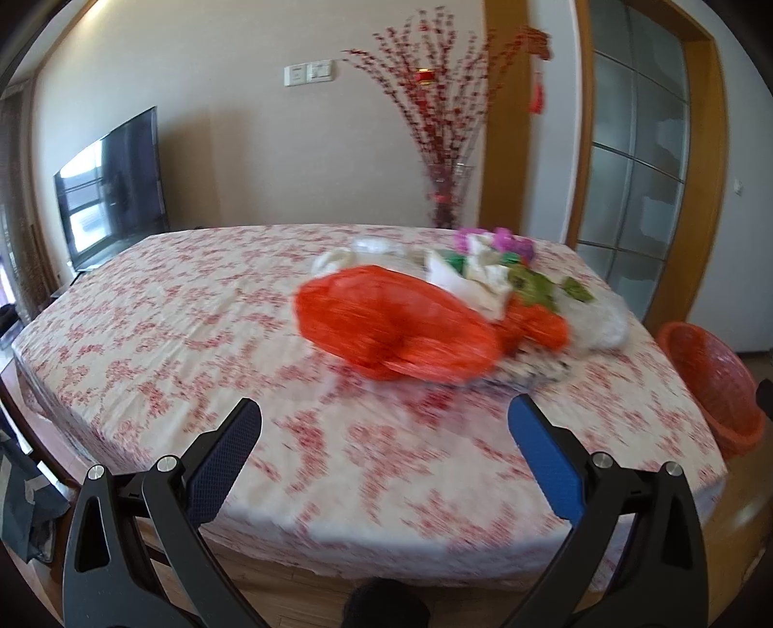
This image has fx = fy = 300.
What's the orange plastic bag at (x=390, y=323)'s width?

87 mm

